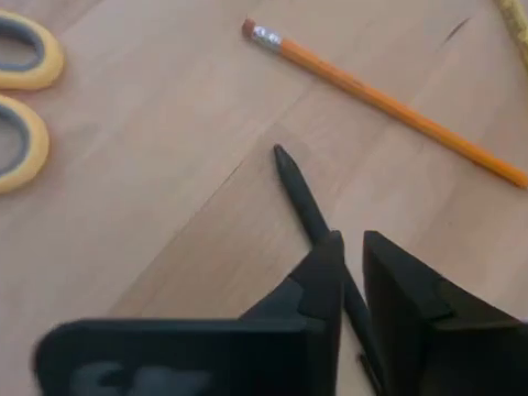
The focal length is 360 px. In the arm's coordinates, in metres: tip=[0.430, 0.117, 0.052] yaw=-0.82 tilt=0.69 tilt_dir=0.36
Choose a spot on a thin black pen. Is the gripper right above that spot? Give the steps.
Thin black pen: pixel (305, 206)
Where the gripper would land: (305, 269)
Offset right in the picture: about -0.002 m
Offset up in the picture: about 0.028 m
Picture right, in the arm's axes = (cos(yaw), sin(yaw)) = (cos(-0.82), sin(-0.82)) = (0.682, -0.731)
Picture up, in the arm's axes = (-sin(yaw), cos(yaw)) = (0.731, 0.682)
Move = offset right * picture right + offset up * picture up = -0.002 * (0.682, -0.731) + 0.028 * (0.731, 0.682) = (0.019, 0.021) m
Target = tip + move = (0.430, 0.117) + (0.019, 0.021) = (0.449, 0.138) m
Distance to move = sqrt(0.019^2 + 0.021^2) = 0.028 m
Lined up (within 0.02 m)? 0.028 >= 0.02, so no
